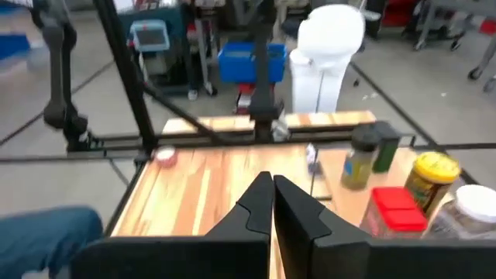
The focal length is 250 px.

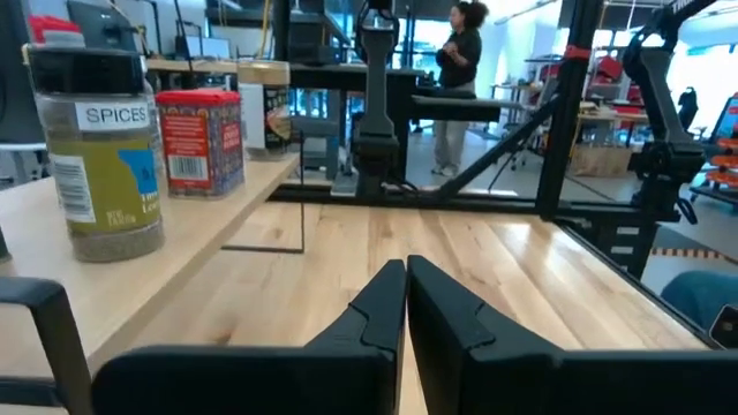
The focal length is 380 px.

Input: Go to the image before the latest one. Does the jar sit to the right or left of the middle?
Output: right
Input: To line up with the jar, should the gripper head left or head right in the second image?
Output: left
